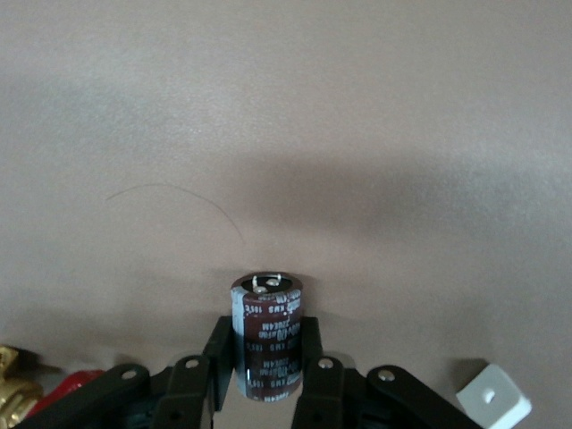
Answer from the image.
(1) Give the 3D distance separating the spot at 254,75 and the spot at 301,288.
1. 2.1 in
2. 6.2 in
3. 3.6 in
Solution: 3.
(2) The spot at 252,361 from the capacitor at 266,335, distance? I need it in inches.
Solution: 0.5 in
(3) From where this photo was taken, how far away is the capacitor at 266,335?
1. 3.4 in
2. 2.2 in
3. 5.4 in
4. 1.4 in
Solution: 3.
(4) Give me the range from the camera to the spot at 133,210.
1. 3.9 in
2. 6.2 in
Solution: 2.
(5) Would you say the spot at 254,75 sits under 8 in away from the camera?
1. No
2. Yes
Solution: 2.
(6) depth from camera for the spot at 309,399
1. 2.1 in
2. 3.6 in
Solution: 2.
